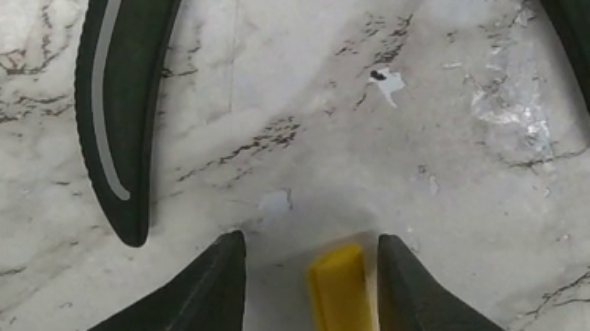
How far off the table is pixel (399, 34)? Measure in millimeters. 0
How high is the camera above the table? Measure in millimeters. 143
